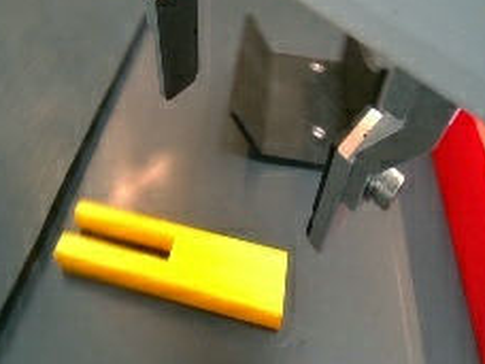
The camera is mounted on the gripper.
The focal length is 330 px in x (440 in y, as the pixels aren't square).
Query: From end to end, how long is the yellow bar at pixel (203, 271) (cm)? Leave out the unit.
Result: 15.0
